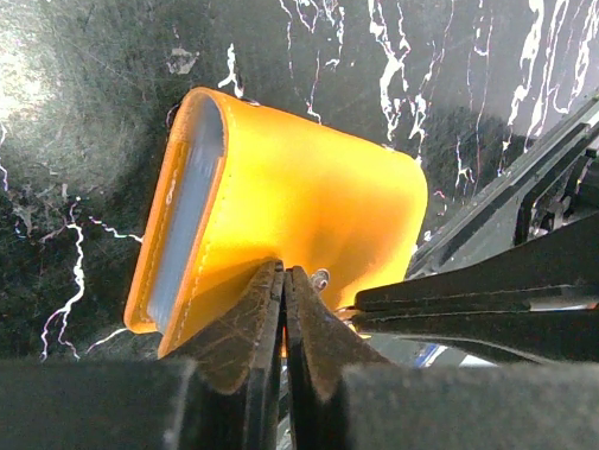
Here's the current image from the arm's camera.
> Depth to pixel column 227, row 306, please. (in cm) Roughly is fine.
It's roughly 14 centimeters from the lens.
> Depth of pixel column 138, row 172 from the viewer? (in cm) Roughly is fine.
About 14 centimeters.
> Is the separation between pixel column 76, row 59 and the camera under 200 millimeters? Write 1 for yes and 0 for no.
1
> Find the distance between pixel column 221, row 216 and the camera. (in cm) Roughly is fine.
It's 13 centimeters away.
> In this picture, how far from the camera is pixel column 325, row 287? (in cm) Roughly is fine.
Around 17 centimeters.
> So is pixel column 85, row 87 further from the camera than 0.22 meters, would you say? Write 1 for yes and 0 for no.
0
